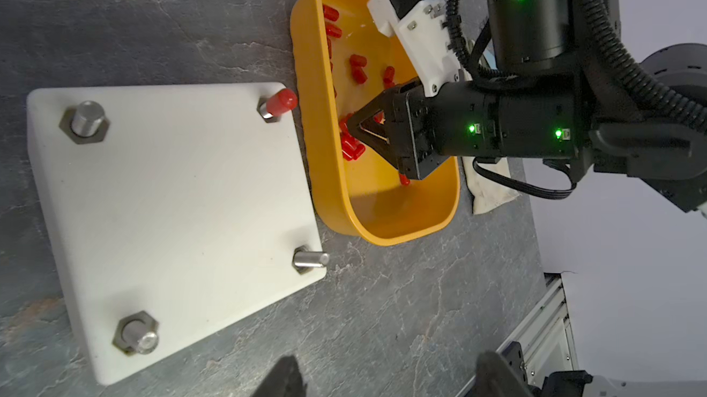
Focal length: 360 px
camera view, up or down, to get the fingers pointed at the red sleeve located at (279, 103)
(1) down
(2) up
(2)
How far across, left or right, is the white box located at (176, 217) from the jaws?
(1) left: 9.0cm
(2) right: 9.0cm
(1)
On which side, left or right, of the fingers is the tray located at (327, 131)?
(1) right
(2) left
(2)
